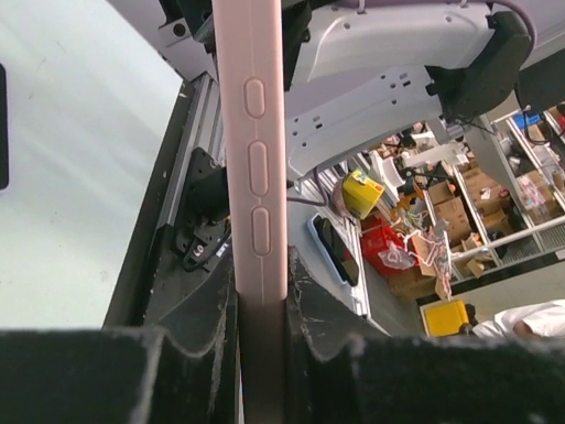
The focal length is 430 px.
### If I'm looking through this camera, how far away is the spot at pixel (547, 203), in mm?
around 4035 mm

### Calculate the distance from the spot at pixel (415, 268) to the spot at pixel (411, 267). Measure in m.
around 0.055 m

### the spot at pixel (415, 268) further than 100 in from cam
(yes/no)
yes

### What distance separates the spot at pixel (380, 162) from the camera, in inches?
around 58.8 in

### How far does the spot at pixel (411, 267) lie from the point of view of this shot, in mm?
around 3948 mm

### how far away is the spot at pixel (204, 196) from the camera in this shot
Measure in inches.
around 22.6 in

